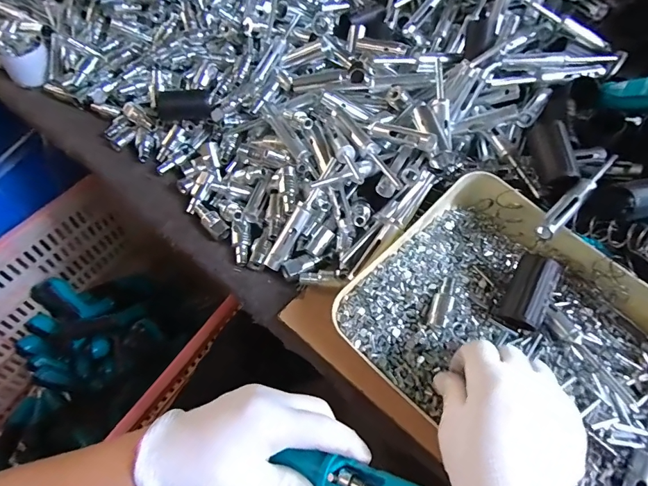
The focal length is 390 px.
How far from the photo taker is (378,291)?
1.183ft

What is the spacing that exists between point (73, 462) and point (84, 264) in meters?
0.708

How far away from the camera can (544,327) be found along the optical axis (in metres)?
0.358

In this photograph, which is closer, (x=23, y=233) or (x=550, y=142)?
(x=550, y=142)

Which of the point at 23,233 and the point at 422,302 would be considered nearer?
the point at 422,302

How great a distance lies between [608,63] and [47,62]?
756 mm

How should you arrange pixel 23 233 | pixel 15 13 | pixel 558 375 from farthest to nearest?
1. pixel 23 233
2. pixel 15 13
3. pixel 558 375

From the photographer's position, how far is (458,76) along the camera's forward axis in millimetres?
445

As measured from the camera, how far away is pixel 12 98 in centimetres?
54.9

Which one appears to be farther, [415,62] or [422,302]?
[415,62]

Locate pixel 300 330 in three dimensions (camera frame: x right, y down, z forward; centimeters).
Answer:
(-2.3, 8.6, 38.8)

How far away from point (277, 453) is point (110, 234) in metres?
0.803

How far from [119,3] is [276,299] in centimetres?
48.6

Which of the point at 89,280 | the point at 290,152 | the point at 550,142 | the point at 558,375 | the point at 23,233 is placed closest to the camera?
the point at 558,375

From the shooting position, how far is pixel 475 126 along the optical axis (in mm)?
434

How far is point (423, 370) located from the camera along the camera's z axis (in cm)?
33.1

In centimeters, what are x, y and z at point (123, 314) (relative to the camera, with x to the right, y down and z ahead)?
(-41.2, 14.8, 80.5)

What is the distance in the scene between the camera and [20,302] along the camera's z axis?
79.7 centimetres

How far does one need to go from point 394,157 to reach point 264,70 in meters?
0.226

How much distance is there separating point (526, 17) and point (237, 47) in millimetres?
384

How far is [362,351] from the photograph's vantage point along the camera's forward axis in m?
0.336

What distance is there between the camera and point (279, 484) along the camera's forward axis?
258 mm

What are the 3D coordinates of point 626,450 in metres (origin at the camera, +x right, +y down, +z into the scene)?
(0.239, 0.164, 0.310)
